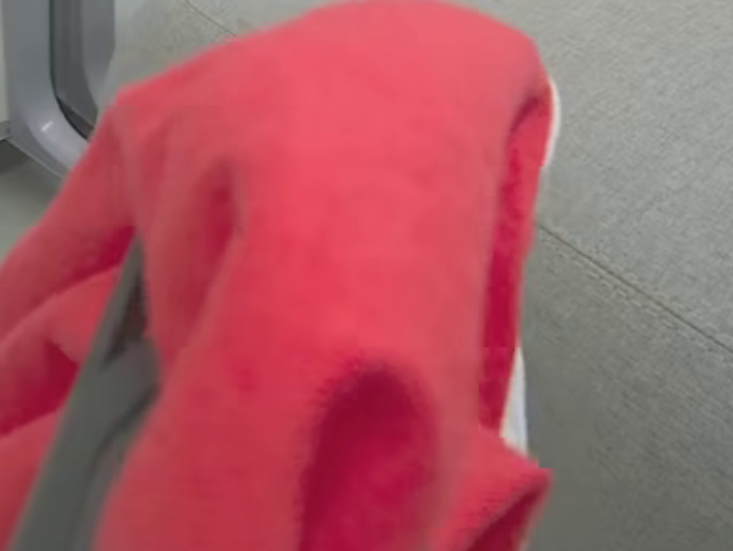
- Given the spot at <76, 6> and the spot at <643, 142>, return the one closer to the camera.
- the spot at <643, 142>
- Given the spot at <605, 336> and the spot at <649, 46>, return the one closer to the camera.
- the spot at <605, 336>
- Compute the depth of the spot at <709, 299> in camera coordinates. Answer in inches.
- roughly 15 inches
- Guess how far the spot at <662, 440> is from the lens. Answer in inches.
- roughly 15 inches
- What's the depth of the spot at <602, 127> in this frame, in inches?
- roughly 17 inches
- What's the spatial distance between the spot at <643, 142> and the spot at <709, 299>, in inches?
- roughly 3 inches
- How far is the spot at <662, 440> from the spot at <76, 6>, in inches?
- roughly 25 inches
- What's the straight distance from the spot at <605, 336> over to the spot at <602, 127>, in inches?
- roughly 4 inches
